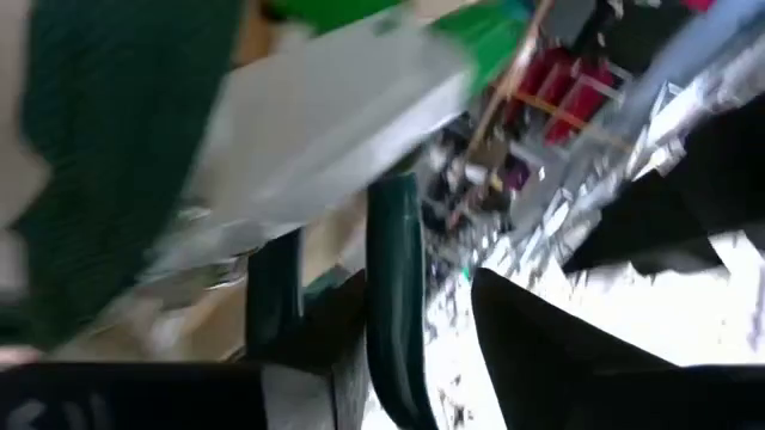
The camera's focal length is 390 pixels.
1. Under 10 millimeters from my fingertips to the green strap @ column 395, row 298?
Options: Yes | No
No
